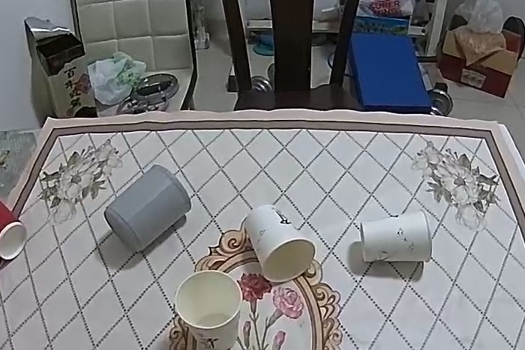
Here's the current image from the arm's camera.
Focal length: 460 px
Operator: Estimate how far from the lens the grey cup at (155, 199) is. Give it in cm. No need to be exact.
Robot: Approx. 62 centimeters
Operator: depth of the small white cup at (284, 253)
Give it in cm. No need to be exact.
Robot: Approx. 59 centimeters
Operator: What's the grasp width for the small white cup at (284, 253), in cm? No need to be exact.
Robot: Approx. 6 centimeters
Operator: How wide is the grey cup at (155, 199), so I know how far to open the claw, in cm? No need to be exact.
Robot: Approx. 8 centimeters
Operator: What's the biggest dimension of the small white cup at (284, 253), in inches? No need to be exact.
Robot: Approx. 4 inches
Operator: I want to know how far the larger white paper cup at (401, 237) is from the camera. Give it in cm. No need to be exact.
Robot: Approx. 60 centimeters
